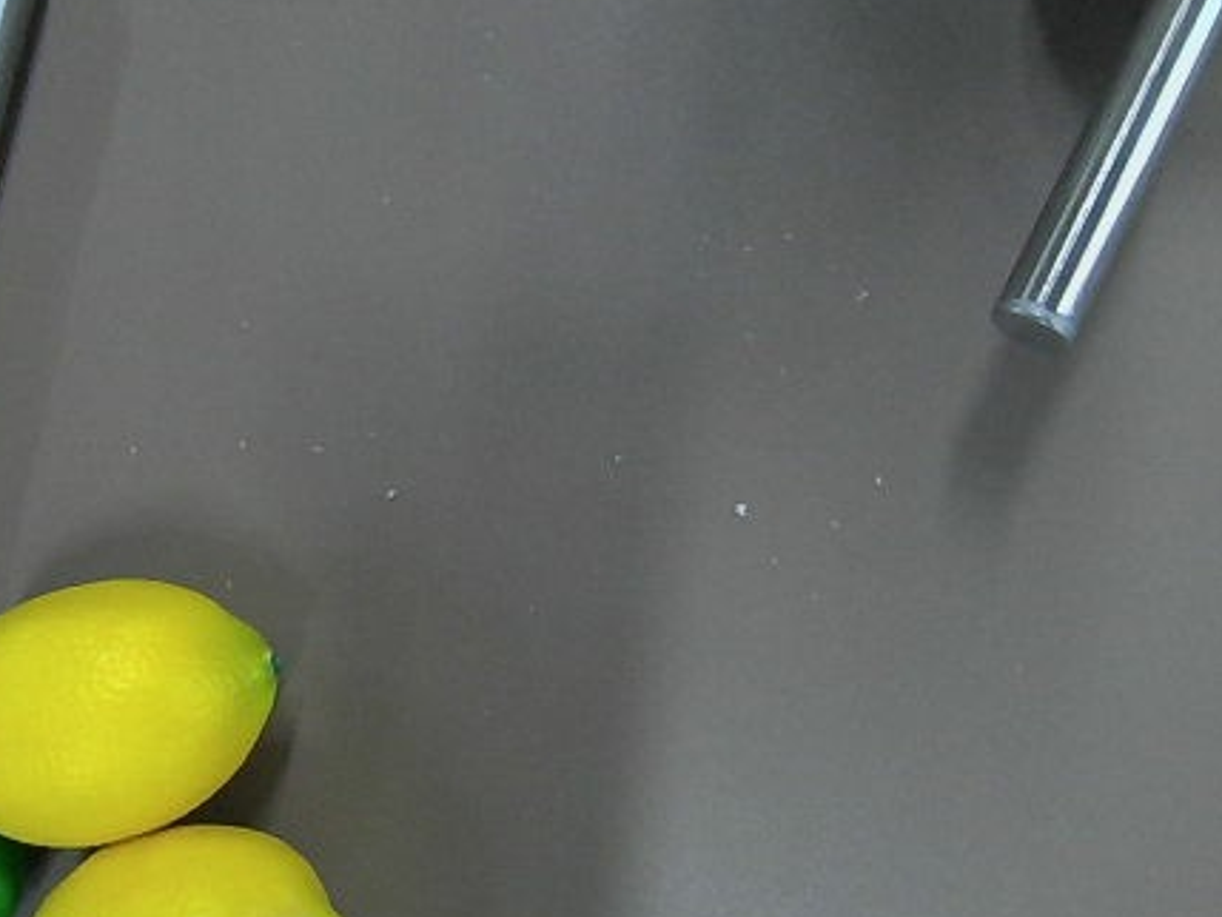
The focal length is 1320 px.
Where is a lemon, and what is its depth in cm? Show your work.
Location: (106, 701)
Opposite edges: (68, 587), (139, 834)
Apparent size = √((139 − 68)² + (834 − 587)²) = 257 px
Physical size ≈ 6.5 cm
Distance = focal length × physical size ÷ apparent size = 1320 × 6.5 ÷ 257 = 33.4 cm
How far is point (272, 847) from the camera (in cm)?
33.8
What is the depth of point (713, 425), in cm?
35.7
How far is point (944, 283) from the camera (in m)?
0.350
